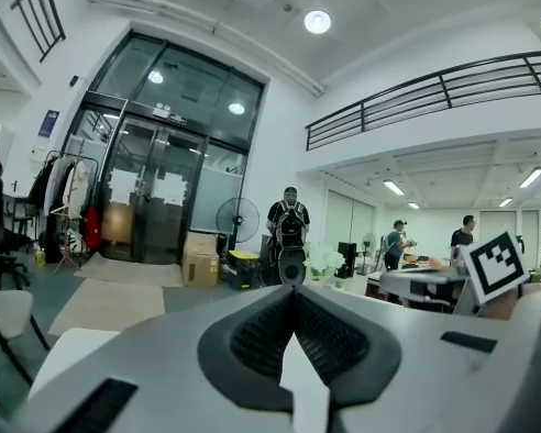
Operator: Which has the larger distance to the camera, the spot at pixel (x=210, y=239) or the spot at pixel (x=238, y=144)?
Robot: the spot at pixel (x=238, y=144)
Operator: Out of the spot at pixel (x=277, y=70) and the spot at pixel (x=354, y=95), which one is the farther away?
Robot: the spot at pixel (x=277, y=70)
Operator: depth of the spot at pixel (x=249, y=152)
Robot: 3.8 m
Operator: depth from camera for the spot at pixel (x=219, y=66)
Robot: 3.3 m
Operator: please estimate depth for the spot at pixel (x=327, y=140)
Robot: 3.7 m
Operator: Please estimate how far the spot at pixel (x=249, y=152) lies from the spot at pixel (x=327, y=140).
Robot: 1.9 m
